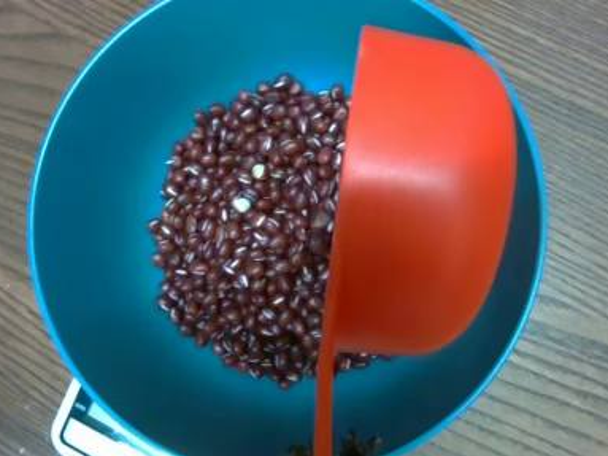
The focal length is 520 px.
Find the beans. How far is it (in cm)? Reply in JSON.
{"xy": [243, 239], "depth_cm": 20.9}
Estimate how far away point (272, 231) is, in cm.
20.8
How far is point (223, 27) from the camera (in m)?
0.186
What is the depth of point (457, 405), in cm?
15.6
